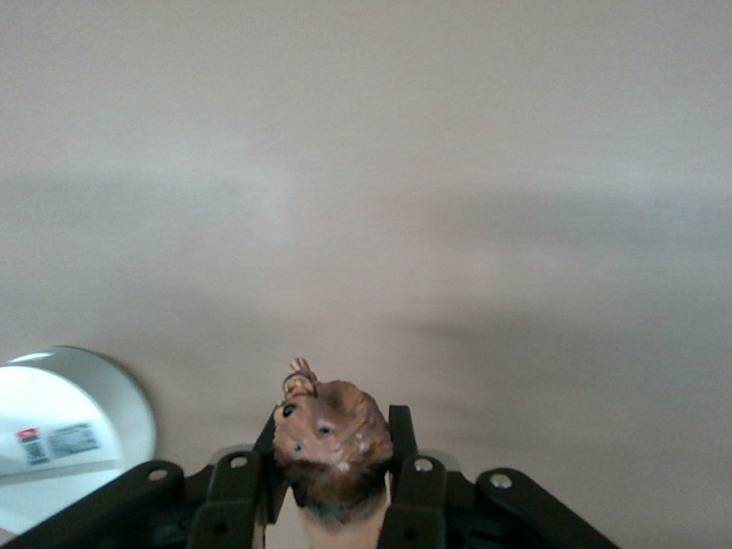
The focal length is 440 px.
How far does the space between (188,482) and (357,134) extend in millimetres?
203

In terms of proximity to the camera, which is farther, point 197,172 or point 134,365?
point 134,365

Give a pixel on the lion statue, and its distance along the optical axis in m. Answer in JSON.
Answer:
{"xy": [332, 435], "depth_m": 0.115}

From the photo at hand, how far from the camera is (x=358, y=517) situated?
0.407 feet

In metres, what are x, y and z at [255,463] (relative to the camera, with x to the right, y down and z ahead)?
(-0.030, 0.049, 0.118)

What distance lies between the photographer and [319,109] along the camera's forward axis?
258mm

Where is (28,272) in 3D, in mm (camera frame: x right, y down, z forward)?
(-225, -4, 290)

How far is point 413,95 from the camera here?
9.96 inches

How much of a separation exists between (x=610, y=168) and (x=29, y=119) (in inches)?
13.81

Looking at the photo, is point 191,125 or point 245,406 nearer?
point 191,125

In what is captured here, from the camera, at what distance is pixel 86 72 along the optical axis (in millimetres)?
264

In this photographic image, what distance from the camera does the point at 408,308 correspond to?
27.5 centimetres

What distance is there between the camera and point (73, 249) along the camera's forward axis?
0.934ft

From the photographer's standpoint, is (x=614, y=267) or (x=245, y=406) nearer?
(x=614, y=267)

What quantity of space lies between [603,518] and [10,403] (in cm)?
38.5

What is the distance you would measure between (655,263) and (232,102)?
267 millimetres

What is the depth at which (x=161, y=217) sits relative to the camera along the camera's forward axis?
0.277 m

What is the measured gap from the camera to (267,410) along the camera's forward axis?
294 mm
